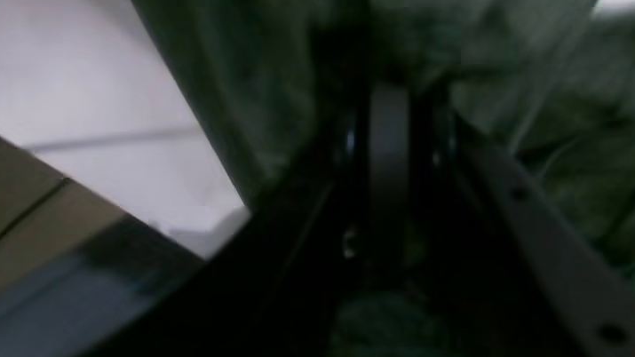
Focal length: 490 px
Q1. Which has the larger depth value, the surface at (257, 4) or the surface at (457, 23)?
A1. Probably the surface at (257, 4).

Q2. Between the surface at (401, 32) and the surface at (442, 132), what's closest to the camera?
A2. The surface at (442, 132), by the look of it.

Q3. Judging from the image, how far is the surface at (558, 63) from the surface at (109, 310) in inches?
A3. Around 8.5 inches, point to point.

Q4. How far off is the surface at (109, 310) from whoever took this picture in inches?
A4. Its depth is about 9.6 inches.

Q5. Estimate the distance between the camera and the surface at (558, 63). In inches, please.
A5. Maybe 4.7 inches.

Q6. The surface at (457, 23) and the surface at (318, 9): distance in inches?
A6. Just about 1.6 inches.

